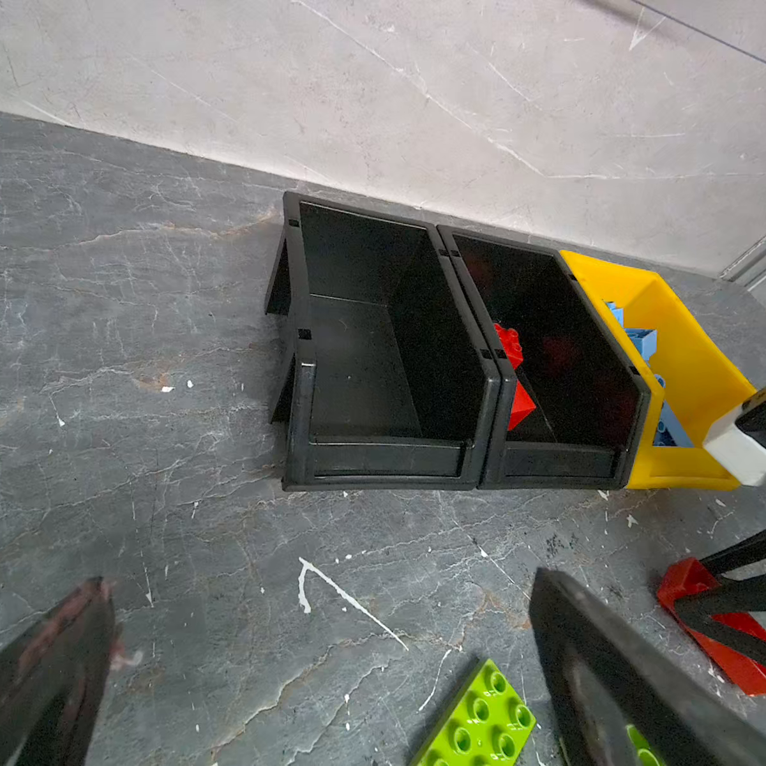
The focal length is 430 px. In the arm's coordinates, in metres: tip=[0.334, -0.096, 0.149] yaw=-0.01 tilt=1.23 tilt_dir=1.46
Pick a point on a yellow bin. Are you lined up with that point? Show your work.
Yellow bin: at (709, 387)
Where the gripper would land, going straight down: (242, 705)
Offset right in the image ≈ 0.347 m
Offset up in the image ≈ 0.195 m
Image right, in the arm's axes = (cos(yaw), sin(yaw)) = (cos(-0.01), sin(-0.01)) = (1.000, -0.010)
Image up, in the arm's axes = (-sin(yaw), cos(yaw)) = (0.010, 1.000)
Move = offset right · image right + offset up · image up = 0.347 · (1.000, -0.010) + 0.195 · (0.010, 1.000) = (0.349, 0.192) m
Target = tip + move = (0.334, -0.096) + (0.349, 0.192) = (0.683, 0.096) m
Distance to move = √(0.349² + 0.192²) = 0.398 m
Lined up (within 0.02 m)? 0.398 ≥ 0.02, so no
